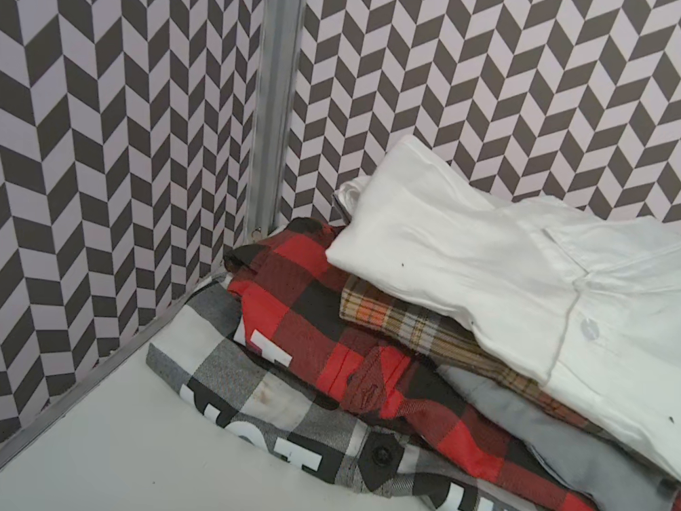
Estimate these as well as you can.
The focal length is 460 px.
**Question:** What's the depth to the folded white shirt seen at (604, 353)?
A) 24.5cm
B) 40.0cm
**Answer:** A)

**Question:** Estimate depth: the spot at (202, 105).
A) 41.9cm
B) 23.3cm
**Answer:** A)

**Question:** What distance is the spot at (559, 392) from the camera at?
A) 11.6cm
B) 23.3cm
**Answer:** B)

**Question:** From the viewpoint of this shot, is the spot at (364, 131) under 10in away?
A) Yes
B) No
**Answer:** B)

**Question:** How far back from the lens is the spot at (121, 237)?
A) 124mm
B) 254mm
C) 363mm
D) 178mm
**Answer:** C)

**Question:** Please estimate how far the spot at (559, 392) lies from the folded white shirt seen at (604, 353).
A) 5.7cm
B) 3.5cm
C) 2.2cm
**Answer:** B)

